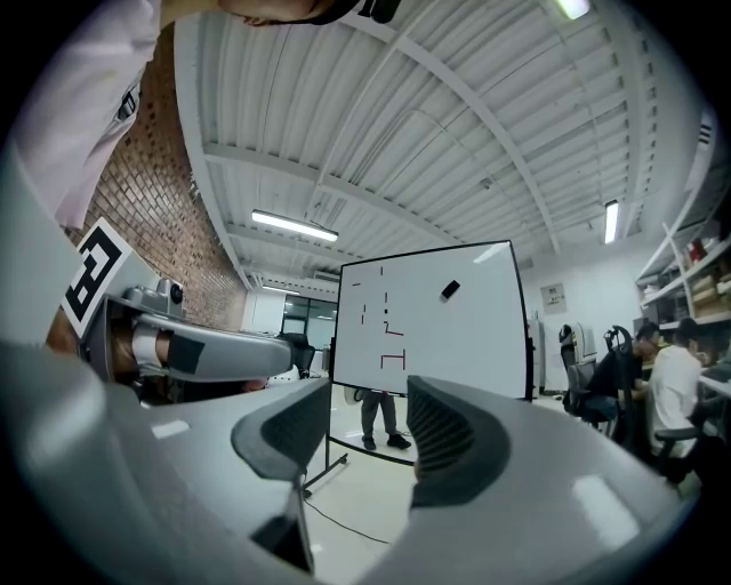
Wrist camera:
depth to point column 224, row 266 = 284 cm
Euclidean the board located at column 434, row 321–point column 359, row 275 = 62 cm
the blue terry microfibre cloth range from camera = no blue terry microfibre cloth in this image
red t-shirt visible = no
